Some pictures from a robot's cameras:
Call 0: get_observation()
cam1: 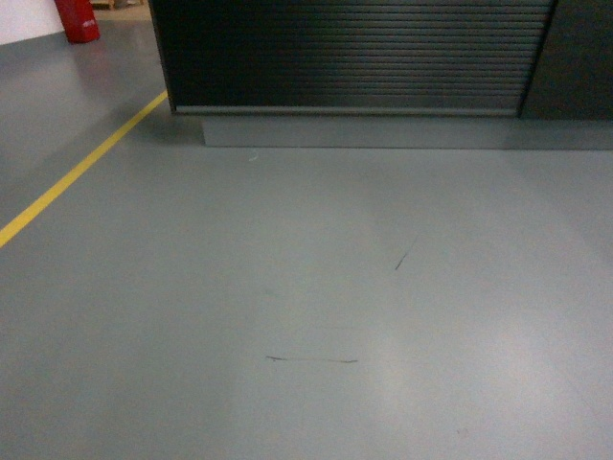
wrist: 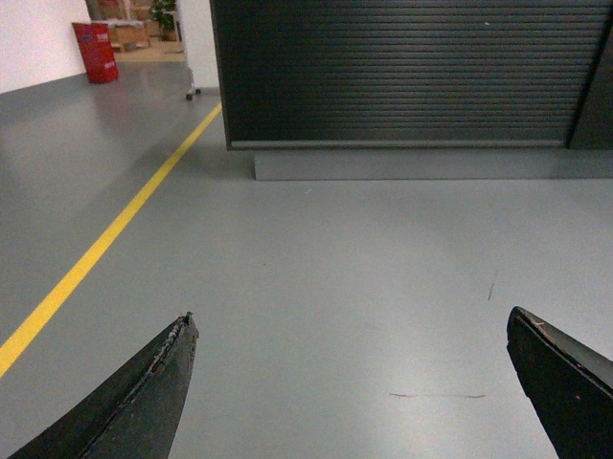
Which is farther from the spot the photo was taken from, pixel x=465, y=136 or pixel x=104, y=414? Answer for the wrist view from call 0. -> pixel x=465, y=136
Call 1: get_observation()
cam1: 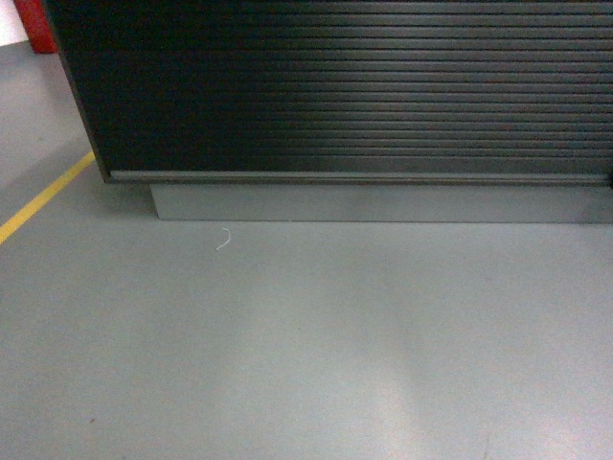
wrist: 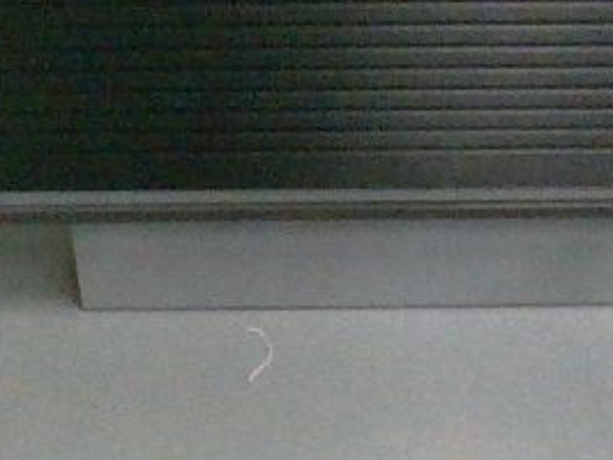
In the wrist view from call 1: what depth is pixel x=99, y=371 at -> around 1.04 m
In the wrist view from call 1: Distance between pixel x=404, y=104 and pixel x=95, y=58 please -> around 0.32 m
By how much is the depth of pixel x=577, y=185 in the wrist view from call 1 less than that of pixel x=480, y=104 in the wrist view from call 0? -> 0.44 m
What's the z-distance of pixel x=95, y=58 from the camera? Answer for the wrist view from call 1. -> around 0.94 m
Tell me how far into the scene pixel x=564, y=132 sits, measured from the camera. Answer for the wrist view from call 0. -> around 1.52 m
